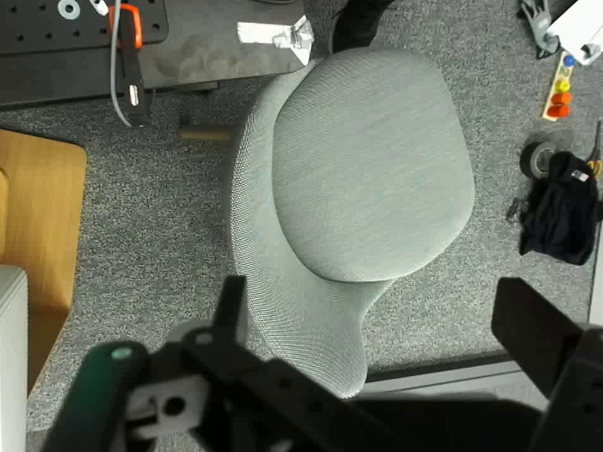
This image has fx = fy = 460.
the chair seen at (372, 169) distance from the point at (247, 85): 54.5 cm.
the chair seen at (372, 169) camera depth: 88.4 cm.
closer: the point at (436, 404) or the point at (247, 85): The point at (436, 404).
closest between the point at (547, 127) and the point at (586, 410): The point at (586, 410).
